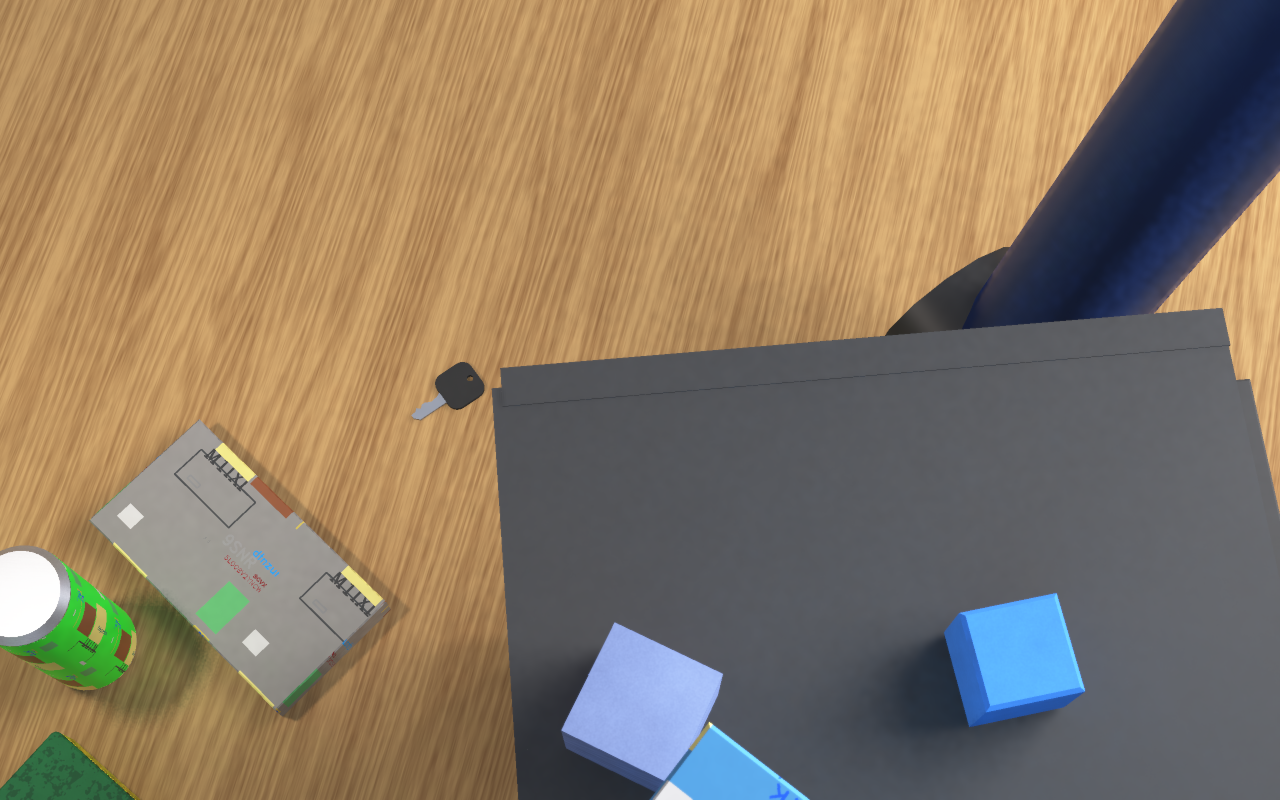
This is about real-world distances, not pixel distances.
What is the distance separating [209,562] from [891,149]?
1.640 ft

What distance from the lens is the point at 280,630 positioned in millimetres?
999

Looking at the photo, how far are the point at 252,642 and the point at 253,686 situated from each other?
2.5 cm

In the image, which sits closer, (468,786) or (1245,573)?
(1245,573)

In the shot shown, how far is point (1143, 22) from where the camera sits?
3.802ft

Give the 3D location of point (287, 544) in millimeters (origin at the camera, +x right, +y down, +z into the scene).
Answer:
(-206, 84, 1016)

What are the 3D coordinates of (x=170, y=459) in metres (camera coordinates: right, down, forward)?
(-0.279, 0.035, 1.034)

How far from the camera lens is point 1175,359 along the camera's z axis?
61.8cm

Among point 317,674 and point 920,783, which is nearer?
point 920,783

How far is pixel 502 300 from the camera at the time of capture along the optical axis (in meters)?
1.091

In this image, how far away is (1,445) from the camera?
105.9cm

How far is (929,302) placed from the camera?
0.915 m

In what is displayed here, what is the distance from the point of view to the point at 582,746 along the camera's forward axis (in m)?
0.548

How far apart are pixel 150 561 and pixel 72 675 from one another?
3.22 inches

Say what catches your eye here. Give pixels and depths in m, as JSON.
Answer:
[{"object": "cube", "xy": [640, 708], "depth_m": 0.539}, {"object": "box", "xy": [240, 566], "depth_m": 1.012}]

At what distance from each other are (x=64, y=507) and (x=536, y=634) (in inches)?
21.90

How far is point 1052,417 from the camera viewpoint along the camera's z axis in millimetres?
611

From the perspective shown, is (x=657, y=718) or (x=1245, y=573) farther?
(x=1245, y=573)
